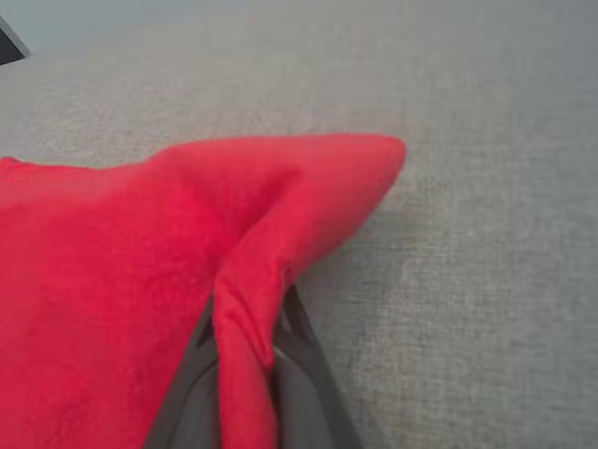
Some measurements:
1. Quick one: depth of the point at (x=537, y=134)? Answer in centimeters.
approximately 15.3 centimeters
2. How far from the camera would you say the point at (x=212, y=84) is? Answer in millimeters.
approximately 249 millimeters
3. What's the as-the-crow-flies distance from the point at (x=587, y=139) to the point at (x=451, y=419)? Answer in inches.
approximately 4.1 inches
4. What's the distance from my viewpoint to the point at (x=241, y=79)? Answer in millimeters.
approximately 242 millimeters
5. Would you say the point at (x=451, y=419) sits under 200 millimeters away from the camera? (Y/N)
Y
